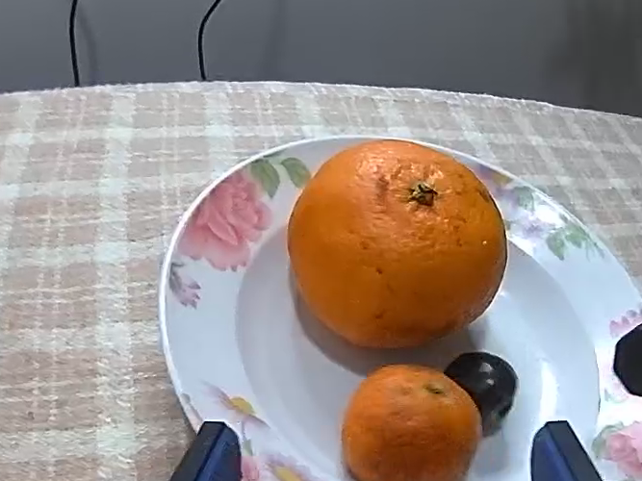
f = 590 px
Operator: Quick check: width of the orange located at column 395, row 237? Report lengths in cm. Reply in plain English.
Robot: The orange located at column 395, row 237 measures 7 cm across.
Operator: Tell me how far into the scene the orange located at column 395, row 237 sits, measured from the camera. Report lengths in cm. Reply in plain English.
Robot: The range from the camera to the orange located at column 395, row 237 is 17 cm.
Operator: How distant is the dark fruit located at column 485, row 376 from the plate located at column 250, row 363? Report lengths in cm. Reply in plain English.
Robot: A string stretched from the plate located at column 250, row 363 to the dark fruit located at column 485, row 376 would measure 7 cm.
